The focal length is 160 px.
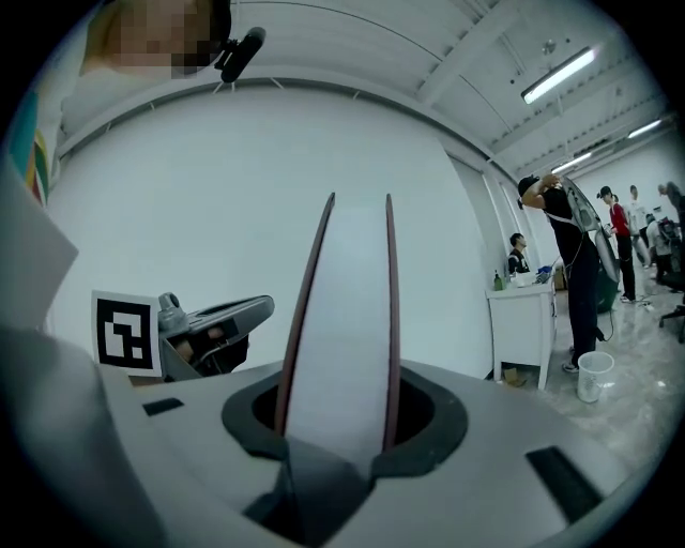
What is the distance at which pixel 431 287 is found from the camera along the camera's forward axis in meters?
0.888

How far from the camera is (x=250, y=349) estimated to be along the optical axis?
1.726 ft

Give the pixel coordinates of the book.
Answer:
(343, 310)

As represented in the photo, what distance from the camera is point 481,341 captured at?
1.012 metres

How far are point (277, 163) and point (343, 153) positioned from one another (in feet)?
1.296

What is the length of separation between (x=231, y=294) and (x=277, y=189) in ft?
1.641

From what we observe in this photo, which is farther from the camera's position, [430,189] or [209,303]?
[430,189]

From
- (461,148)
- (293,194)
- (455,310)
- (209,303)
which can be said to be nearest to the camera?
(209,303)

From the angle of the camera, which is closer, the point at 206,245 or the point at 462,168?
the point at 206,245

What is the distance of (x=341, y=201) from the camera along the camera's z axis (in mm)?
773

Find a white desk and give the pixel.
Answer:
[526,321]

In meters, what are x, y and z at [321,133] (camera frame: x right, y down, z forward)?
(-0.138, -0.876, 0.823)

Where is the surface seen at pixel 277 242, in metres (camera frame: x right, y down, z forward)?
(-0.272, -0.127, 0.636)

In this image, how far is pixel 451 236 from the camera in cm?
104.4

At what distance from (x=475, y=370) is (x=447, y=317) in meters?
0.629

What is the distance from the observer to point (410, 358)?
2.496 ft

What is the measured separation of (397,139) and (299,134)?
815 millimetres

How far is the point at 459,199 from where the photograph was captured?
3.944 feet

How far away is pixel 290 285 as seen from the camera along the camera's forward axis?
0.624 meters
